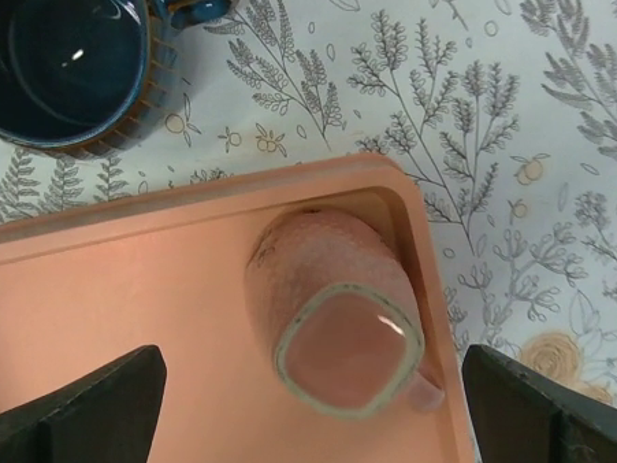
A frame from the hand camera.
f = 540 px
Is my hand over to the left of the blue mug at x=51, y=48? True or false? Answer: false
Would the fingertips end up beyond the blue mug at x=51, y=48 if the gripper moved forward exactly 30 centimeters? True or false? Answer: true
